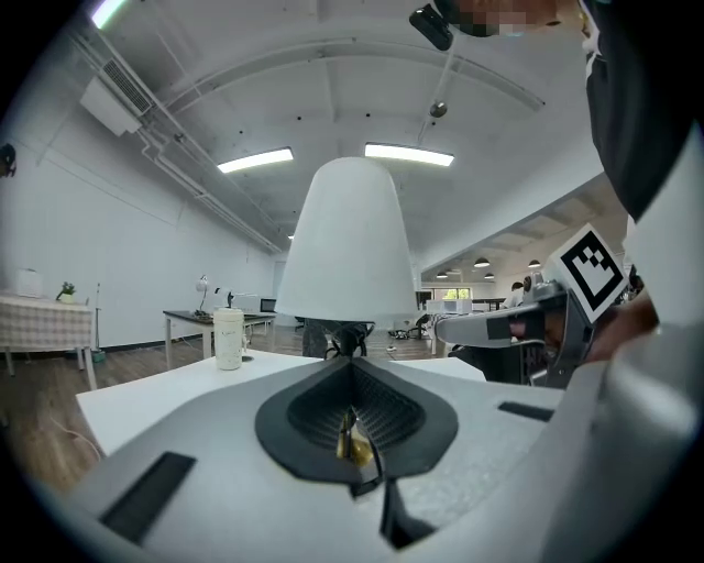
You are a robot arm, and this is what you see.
the spot at (343, 146) depth from viewpoint: 2.43 m
straight-line distance the spot at (343, 146) to the spot at (222, 151): 2.20 m
spatial distance the spot at (279, 264) to the spot at (448, 179): 5.52 m
farther one between the spot at (442, 147) and the spot at (448, 179): the spot at (448, 179)
depth reading for the spot at (222, 151): 2.07 m
farther one between the spot at (279, 264) and the spot at (336, 138): the spot at (279, 264)
the spot at (281, 184) camera depth: 3.34 m
the spot at (442, 147) to the spot at (281, 184) straight line: 3.40 m
